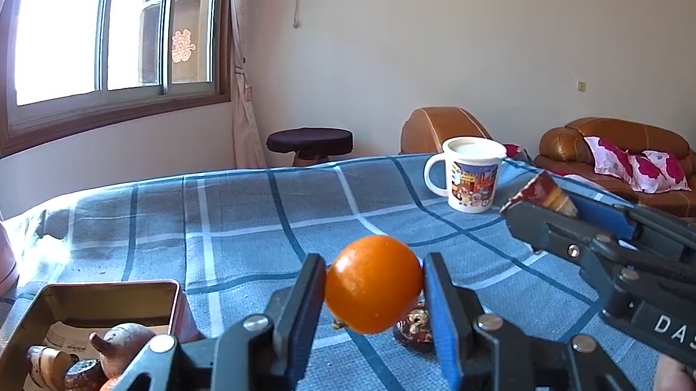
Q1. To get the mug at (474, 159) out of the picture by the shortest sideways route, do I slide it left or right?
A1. right

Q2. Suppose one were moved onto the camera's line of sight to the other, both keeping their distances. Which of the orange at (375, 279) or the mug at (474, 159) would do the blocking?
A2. the orange

